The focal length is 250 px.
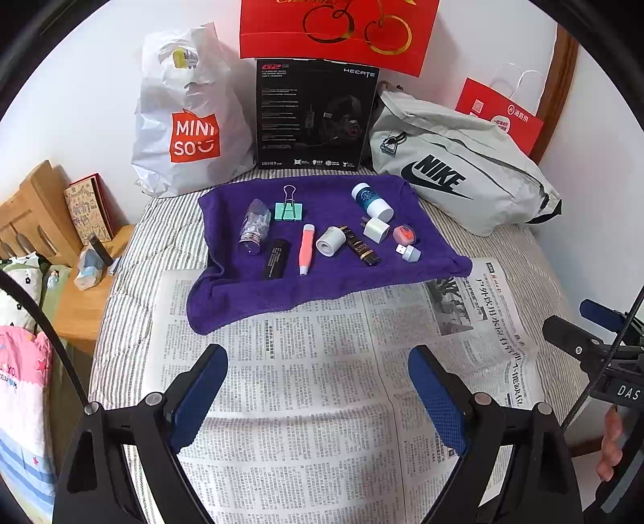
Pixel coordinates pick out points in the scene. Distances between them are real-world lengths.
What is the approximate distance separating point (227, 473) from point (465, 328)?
340mm

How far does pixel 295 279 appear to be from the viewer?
0.274 metres

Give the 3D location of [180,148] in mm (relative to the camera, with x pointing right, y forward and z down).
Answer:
(-219, 309, -208)

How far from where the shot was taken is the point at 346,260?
0.337m

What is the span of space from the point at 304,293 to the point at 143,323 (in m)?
0.217

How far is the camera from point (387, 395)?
0.778 ft

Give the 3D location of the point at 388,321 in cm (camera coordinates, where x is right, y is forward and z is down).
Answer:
(8.7, 29.4, 5.1)

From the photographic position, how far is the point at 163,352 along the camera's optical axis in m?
0.239

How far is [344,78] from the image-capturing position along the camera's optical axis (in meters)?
0.316

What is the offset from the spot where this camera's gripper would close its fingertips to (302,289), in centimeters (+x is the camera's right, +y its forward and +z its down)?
(-1.7, 15.1, -2.3)

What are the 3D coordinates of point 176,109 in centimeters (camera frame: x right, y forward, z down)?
(-21.4, 26.0, -25.6)

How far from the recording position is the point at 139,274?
0.299 m

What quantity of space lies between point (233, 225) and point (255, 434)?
28.7 centimetres

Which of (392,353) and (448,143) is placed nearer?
(392,353)

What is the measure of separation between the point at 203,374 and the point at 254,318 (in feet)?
0.659

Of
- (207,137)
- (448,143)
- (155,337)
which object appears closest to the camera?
(155,337)

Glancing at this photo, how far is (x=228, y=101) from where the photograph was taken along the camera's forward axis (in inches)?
11.21

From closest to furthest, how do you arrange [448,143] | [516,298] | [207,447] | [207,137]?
1. [207,447]
2. [207,137]
3. [516,298]
4. [448,143]

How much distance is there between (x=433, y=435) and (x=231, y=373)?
23.0 cm

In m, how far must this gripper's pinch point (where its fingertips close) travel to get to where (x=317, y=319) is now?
0.159

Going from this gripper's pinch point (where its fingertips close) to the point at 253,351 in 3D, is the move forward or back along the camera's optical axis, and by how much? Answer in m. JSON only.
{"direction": "forward", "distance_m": 0.129}

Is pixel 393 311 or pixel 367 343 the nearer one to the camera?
pixel 367 343

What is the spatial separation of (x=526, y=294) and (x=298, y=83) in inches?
21.89

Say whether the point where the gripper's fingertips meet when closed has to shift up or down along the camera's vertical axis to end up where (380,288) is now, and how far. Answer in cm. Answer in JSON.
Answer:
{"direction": "up", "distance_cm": 2.3}

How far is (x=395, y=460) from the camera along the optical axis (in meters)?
0.193

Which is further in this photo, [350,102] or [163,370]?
[350,102]

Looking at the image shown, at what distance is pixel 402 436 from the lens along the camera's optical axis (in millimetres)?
207
